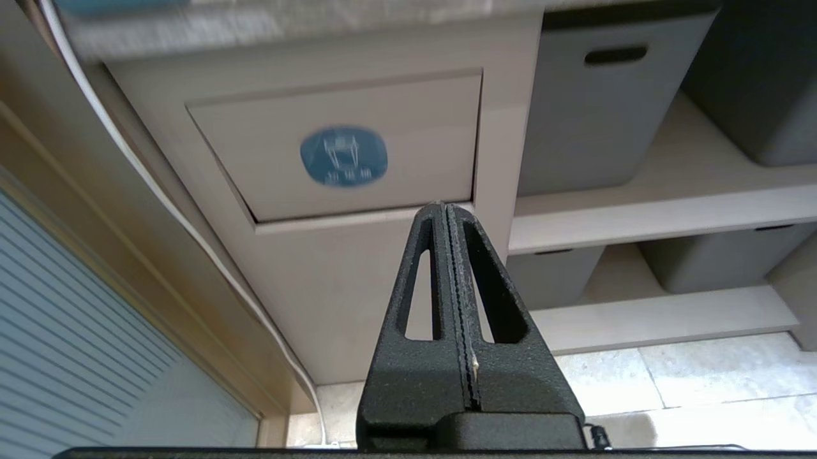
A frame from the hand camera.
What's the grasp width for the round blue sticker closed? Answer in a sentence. Side to side, the width of the round blue sticker closed is about 0.098 m.
